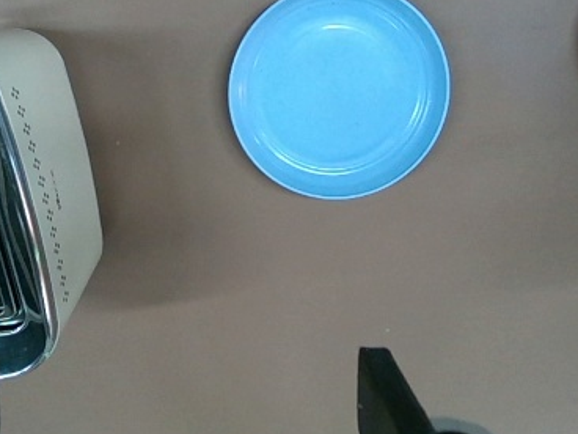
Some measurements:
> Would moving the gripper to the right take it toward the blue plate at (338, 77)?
yes
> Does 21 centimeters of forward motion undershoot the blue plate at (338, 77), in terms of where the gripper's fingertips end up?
yes
